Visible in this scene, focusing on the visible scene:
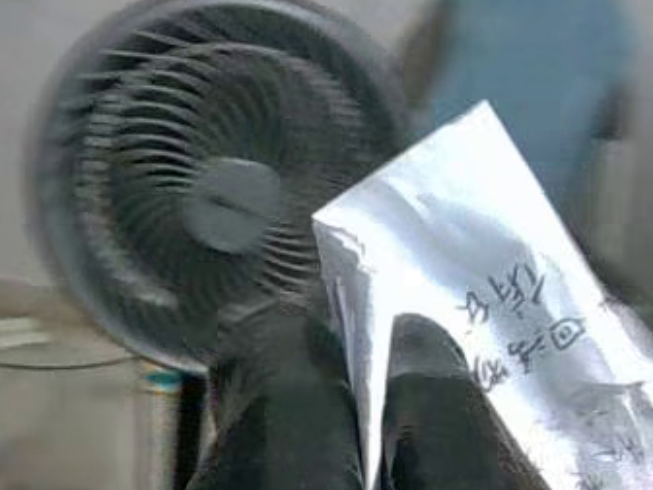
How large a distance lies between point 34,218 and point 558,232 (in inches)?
17.62

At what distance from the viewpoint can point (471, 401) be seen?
0.233 feet

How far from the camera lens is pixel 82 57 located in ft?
1.551

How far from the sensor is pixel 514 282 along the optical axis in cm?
10.6

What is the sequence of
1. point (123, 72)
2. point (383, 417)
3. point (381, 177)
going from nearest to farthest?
point (383, 417) → point (381, 177) → point (123, 72)

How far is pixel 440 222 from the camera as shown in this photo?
4.00 inches

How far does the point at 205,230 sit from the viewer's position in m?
0.505

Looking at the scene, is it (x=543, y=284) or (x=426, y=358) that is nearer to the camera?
(x=426, y=358)

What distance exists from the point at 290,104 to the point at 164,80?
3.12 inches

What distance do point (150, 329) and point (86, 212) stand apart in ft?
0.291

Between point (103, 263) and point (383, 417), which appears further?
point (103, 263)

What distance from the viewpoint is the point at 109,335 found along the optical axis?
0.520 meters

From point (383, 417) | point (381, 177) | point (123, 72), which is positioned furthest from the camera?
point (123, 72)

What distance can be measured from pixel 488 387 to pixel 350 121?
0.416m

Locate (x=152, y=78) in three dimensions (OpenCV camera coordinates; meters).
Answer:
(-0.106, -0.100, 0.483)

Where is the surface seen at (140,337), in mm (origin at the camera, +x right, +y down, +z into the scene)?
(-126, 63, 525)

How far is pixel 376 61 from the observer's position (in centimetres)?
50.7

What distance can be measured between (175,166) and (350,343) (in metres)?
0.432

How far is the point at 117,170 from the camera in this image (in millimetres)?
496

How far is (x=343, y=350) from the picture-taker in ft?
0.271

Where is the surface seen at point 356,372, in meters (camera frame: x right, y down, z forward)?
(0.003, 0.012, 0.076)

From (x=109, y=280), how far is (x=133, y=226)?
0.041 metres

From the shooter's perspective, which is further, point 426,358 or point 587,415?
point 587,415
